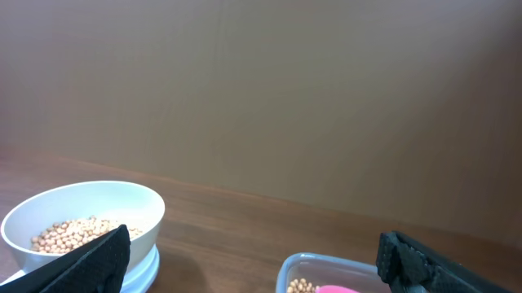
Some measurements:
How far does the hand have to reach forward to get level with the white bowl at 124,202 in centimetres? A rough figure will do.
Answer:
26
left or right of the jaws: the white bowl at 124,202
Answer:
left
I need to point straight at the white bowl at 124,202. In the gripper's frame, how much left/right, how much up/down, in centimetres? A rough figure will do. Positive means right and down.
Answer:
(-21, 17)
